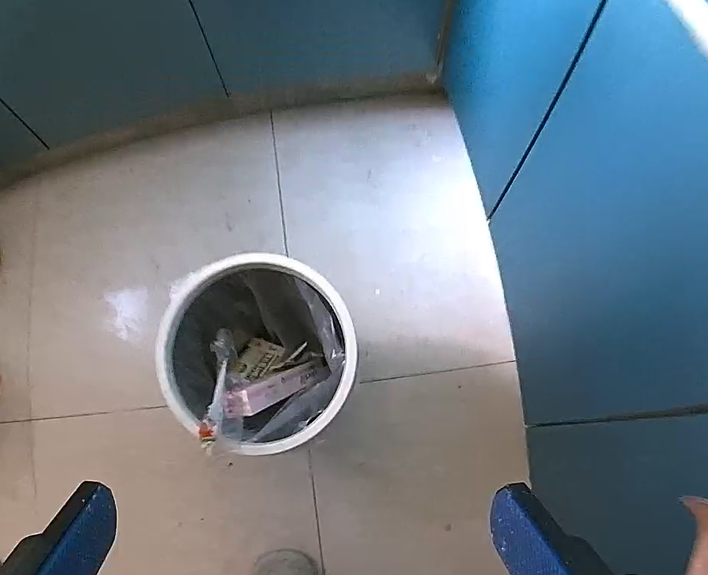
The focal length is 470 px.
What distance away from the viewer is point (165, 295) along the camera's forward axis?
2.701ft

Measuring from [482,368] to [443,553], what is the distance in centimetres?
31.8

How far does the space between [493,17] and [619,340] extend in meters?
0.444

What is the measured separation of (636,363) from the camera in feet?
1.225

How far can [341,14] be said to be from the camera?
0.690 metres

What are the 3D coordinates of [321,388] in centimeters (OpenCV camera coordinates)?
(-4.0, 12.3, 57.3)

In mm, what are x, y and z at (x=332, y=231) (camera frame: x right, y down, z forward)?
(-37, -100, 846)

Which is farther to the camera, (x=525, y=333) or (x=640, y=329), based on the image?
(x=525, y=333)

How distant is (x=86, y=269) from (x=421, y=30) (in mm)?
779

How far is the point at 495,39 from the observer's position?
567 mm

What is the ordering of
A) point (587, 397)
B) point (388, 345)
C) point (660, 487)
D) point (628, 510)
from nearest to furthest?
point (660, 487) < point (628, 510) < point (587, 397) < point (388, 345)

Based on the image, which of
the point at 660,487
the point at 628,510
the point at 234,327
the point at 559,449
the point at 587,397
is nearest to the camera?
the point at 660,487

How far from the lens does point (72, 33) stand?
0.583m

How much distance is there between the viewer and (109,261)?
847 mm

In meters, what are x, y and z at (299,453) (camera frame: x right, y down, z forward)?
(-0.088, 0.272, 0.745)

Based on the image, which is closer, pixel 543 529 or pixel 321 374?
pixel 543 529

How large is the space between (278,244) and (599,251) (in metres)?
0.562

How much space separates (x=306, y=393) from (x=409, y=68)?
63.9 centimetres

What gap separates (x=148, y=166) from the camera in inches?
35.47

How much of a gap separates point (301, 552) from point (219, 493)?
0.565 feet

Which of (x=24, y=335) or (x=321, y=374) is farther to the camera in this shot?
(x=24, y=335)

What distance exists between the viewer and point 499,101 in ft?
2.043

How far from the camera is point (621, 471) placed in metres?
0.399
